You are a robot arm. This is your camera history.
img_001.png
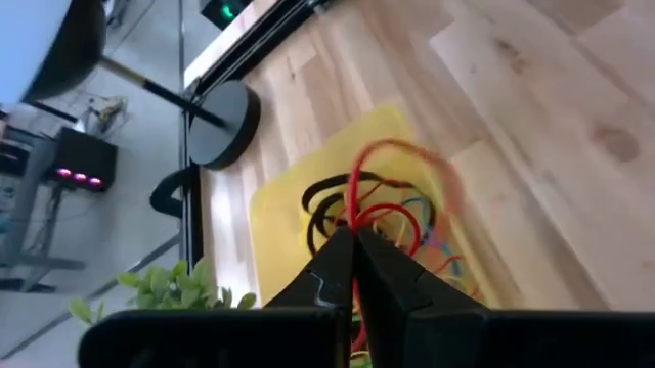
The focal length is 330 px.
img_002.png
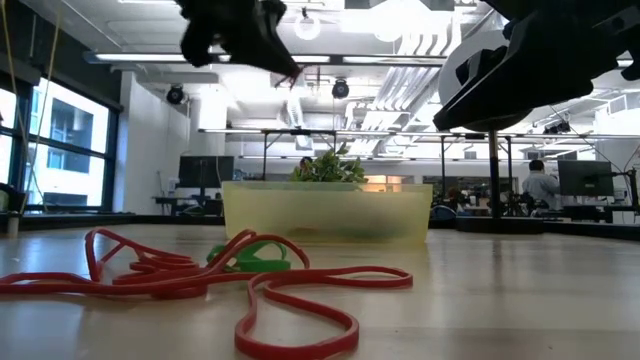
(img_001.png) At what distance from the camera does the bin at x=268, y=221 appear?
Roughly 0.357 meters.
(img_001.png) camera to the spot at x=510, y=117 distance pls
0.285 meters from the camera.
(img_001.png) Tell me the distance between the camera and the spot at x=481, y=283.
It's roughly 0.256 meters from the lens.
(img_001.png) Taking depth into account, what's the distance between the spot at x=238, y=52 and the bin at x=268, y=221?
About 0.374 meters, straight-line.
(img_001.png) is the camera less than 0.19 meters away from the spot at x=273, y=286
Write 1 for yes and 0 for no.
0
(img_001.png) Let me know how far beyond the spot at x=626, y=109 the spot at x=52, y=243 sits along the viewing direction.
Close to 3.303 meters.
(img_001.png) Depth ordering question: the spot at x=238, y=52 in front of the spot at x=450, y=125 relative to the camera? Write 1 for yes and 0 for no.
0
